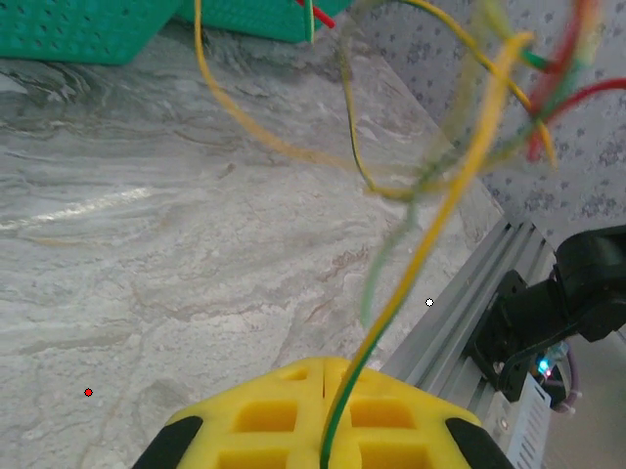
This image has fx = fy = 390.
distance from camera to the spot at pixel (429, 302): 14.8 inches
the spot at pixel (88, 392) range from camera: 7.1 inches
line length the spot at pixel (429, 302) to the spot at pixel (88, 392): 11.6 inches
